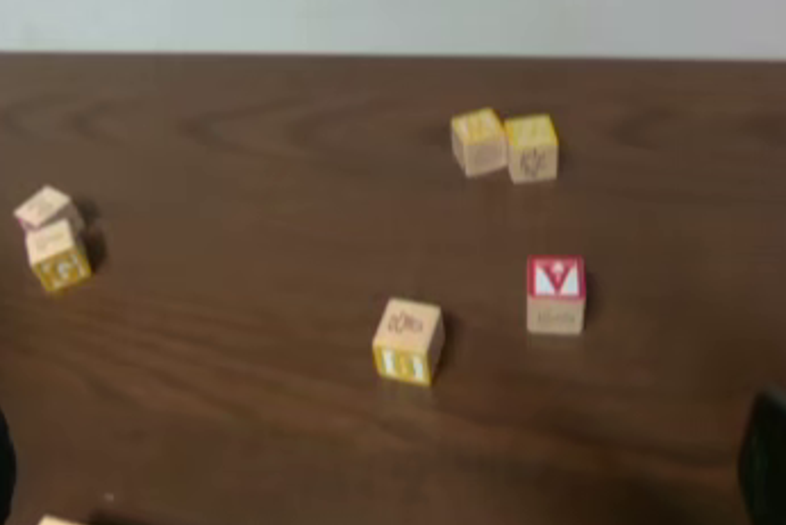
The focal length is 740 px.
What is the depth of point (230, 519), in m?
0.356
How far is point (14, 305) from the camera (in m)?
0.484
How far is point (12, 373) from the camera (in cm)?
44.3
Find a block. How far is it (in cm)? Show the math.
Pixel: (410, 328)
Opposite edges: (400, 381), (416, 303)
Span in pixels = √((416 - 400)² + (381 - 303)²) = 80 px
Real span ≈ 4.2 cm
Distance from the camera = focal length · real span / span in pixels = 740 · 4.2 / 80 = 38.9 cm
